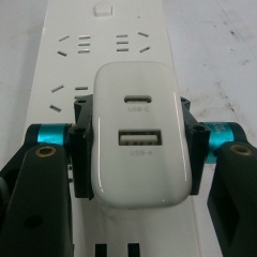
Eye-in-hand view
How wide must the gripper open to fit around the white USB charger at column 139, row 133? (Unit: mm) It's about 34mm across.
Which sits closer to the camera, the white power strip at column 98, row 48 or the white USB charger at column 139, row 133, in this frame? The white USB charger is closer.
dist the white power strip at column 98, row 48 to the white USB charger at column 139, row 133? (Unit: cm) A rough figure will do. roughly 9cm
